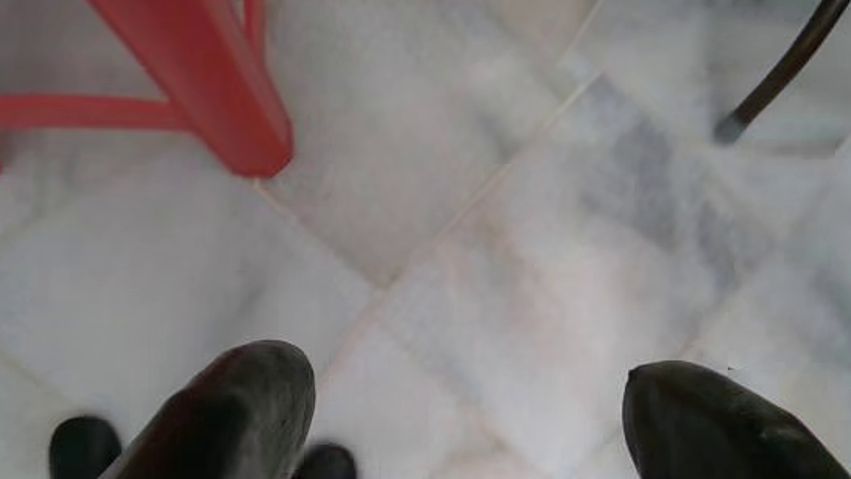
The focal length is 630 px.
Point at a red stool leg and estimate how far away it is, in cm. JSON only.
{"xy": [173, 16], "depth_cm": 39.0}
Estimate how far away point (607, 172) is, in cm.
66.3
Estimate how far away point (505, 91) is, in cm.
66.1
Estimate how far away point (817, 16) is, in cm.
54.8
